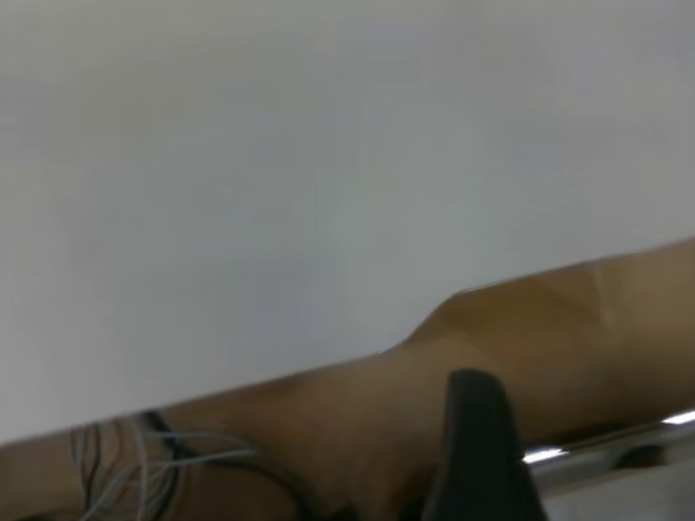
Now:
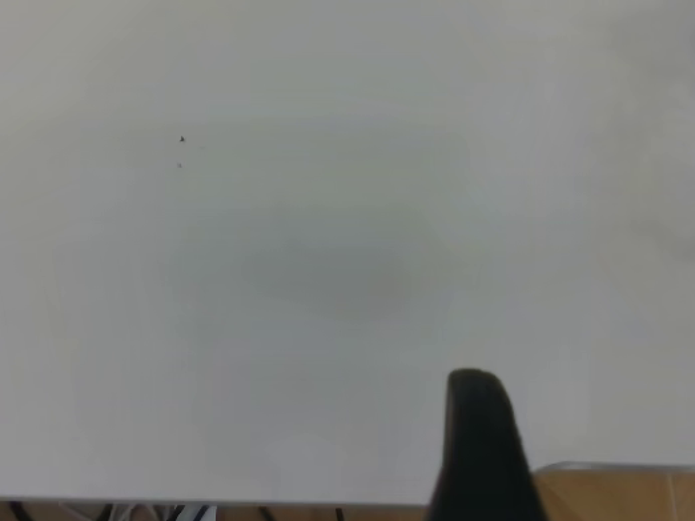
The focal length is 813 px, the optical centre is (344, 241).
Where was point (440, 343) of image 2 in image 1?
[329, 207]
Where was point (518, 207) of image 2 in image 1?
[377, 42]
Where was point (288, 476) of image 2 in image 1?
[214, 373]
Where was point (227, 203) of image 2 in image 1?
[70, 110]
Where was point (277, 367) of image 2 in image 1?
[174, 272]
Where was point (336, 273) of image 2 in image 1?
[208, 161]
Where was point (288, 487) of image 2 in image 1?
[216, 383]
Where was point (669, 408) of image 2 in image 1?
[554, 214]
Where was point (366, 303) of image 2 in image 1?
[247, 184]
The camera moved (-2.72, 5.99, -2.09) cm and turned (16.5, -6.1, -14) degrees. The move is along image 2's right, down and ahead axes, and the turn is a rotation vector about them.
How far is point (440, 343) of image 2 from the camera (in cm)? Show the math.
Same point in image 1: (329, 207)
Lens distortion: small
With the camera's turn undone = (329, 207) rotated by (-16.5, 6.1, 14) degrees = (396, 452)
Disparity in y = 452 - 343 = 109 px
Pixels from centre = 452 - 241 = 211 px
Depth = (focal length * move down - pixels from centre * move ahead) / disparity = (813 * 5.99 - 211 * (-2.09)) / 109 = (4869.87 - (-440.99)) / 109 = 5310.86 / 109 = 48.7 cm
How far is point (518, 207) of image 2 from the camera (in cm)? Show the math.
Same point in image 1: (377, 42)
Lens distortion: small
With the camera's turn undone = (377, 42) rotated by (-16.5, 6.1, 14) degrees = (481, 301)
Disparity in y = 301 - 207 = 94 px
Pixels from centre = 301 - 241 = 60 px
Depth = (focal length * move down - pixels from centre * move ahead) / disparity = (813 * 5.99 - 60 * (-2.09)) / 94 = (4869.87 - (-125.4)) / 94 = 4995.27 / 94 = 53.1 cm
